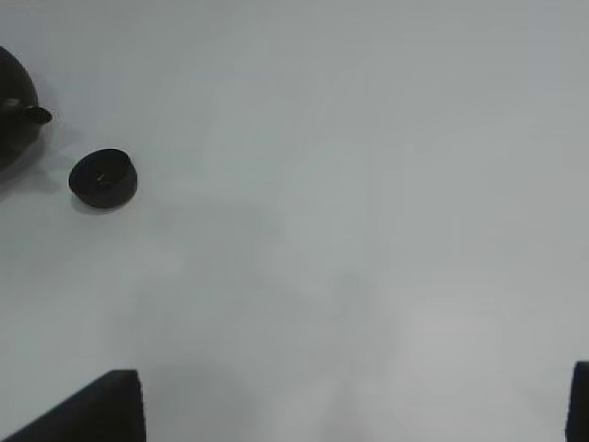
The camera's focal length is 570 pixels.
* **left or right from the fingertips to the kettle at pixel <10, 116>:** Left.
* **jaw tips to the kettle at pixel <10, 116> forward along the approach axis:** 13 in.
